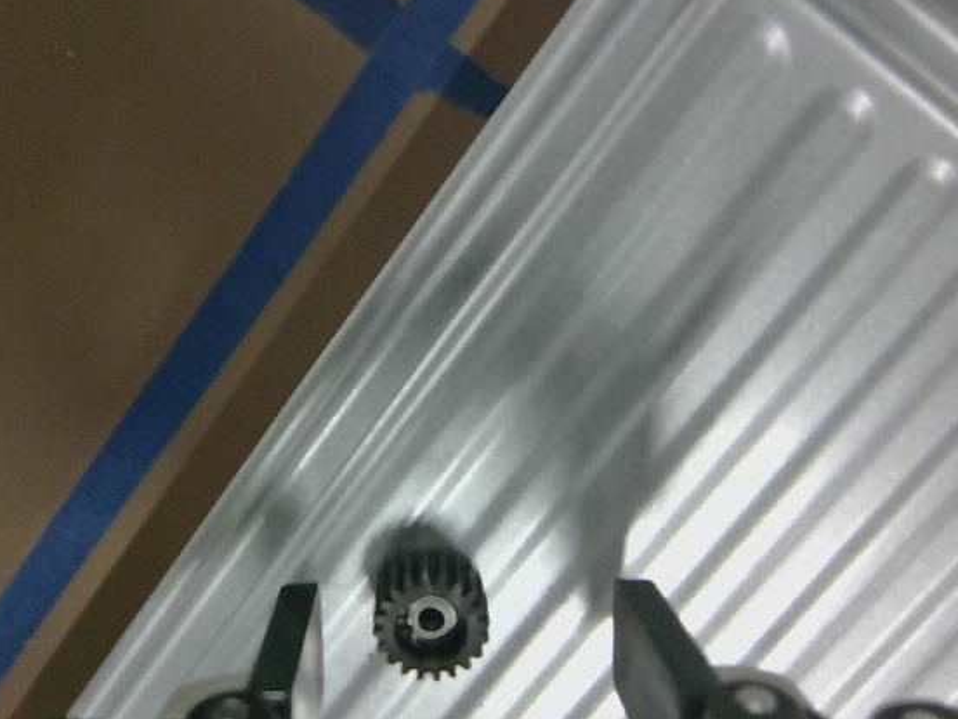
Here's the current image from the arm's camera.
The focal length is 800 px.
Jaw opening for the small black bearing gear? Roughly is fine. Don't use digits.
Two centimetres
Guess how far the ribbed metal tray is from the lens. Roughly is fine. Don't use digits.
Fifteen centimetres
